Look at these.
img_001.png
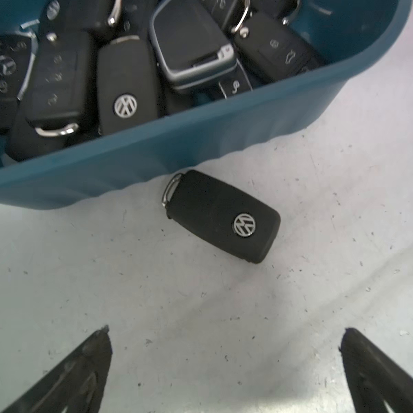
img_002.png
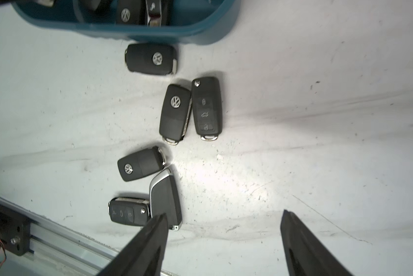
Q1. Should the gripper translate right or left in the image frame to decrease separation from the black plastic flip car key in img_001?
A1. right

